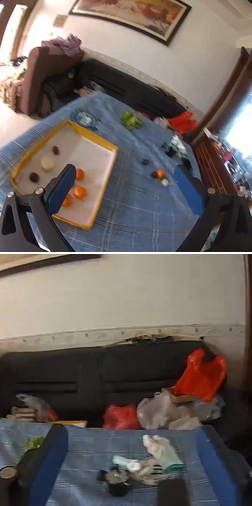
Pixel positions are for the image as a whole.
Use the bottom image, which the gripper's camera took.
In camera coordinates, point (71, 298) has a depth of 1.71 m.
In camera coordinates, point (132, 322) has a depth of 1.75 m.
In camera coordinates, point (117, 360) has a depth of 1.65 m.
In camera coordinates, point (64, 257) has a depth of 1.57 m.
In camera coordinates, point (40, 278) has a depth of 1.66 m.
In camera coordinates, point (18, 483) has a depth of 0.08 m.
